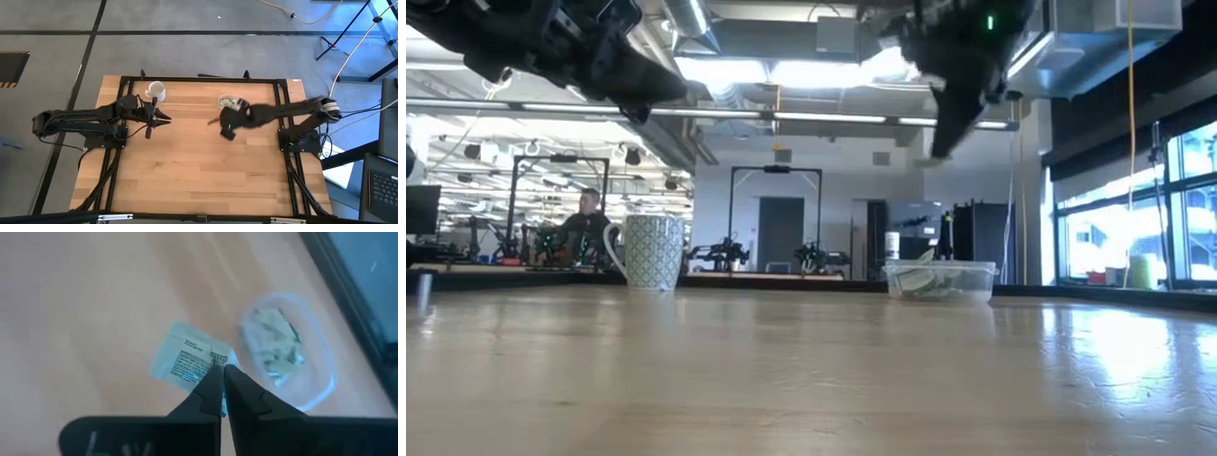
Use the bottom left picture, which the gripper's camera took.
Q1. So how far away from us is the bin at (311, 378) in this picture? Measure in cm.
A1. 29.7 cm

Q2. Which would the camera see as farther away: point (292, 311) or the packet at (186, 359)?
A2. Point (292, 311)

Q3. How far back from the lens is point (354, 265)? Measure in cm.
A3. 33.9 cm

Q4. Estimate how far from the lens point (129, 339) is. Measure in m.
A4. 0.242 m

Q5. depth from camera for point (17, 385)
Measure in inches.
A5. 8.0 in

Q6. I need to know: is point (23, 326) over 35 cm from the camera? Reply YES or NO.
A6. NO

